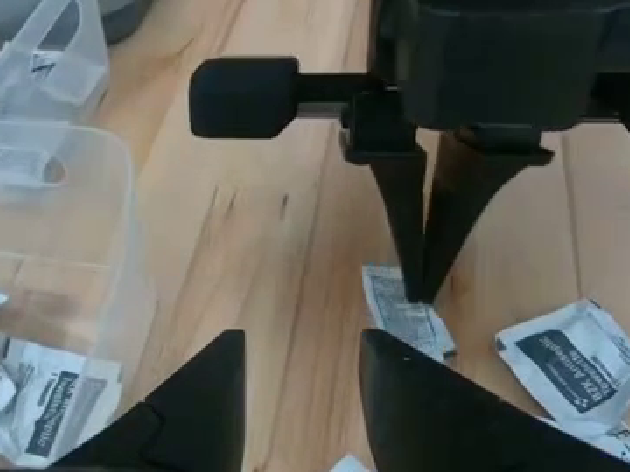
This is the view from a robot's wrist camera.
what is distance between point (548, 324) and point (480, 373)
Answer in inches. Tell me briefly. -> Point (548, 324) and point (480, 373) are 1.5 in apart.
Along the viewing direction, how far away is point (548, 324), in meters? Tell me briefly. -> From the lens, point (548, 324) is about 0.248 m away.
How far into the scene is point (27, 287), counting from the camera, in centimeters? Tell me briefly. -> The distance from the camera to point (27, 287) is 25.6 cm.
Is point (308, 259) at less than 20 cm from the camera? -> No.
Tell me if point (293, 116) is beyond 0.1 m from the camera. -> Yes.
